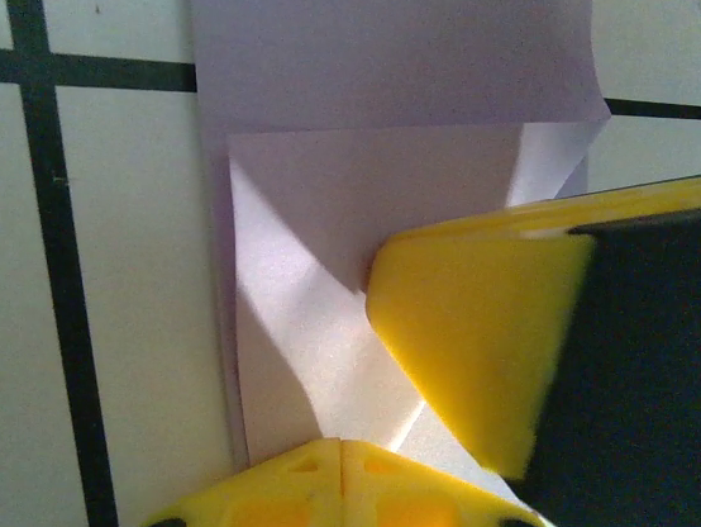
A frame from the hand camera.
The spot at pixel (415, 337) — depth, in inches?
3.1 in.
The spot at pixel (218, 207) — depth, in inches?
3.0 in.
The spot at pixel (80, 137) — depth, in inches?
2.6 in.
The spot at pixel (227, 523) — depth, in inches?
2.5 in.
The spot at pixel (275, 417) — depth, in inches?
3.4 in.
